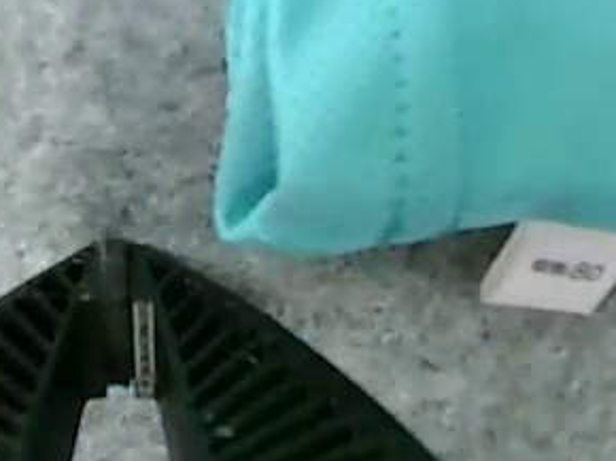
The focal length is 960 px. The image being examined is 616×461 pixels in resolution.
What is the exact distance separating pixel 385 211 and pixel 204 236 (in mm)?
25

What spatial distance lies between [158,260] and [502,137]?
43mm

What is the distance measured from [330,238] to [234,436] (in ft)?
0.082

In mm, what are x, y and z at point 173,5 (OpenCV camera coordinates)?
(-15, -25, 106)

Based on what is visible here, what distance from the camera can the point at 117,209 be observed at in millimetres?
117

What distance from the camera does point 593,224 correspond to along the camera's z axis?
0.118 meters

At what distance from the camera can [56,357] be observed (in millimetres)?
105

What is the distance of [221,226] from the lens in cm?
11.3

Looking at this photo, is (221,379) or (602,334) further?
(602,334)

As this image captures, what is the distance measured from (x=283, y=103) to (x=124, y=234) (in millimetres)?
29

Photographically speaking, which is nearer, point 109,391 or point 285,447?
point 285,447

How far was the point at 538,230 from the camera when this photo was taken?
12.0 centimetres

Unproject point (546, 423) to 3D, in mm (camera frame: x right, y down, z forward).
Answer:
(32, 26, 141)

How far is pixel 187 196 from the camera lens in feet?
0.385

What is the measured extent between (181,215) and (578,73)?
4.8cm

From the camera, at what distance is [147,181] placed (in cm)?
11.6

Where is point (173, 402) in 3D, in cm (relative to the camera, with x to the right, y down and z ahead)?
(-1.4, 1.8, 10.5)

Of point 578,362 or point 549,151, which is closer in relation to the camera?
point 549,151

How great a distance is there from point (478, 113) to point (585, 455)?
59 mm

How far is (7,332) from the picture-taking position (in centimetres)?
10.8

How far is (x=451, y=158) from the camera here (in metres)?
0.107
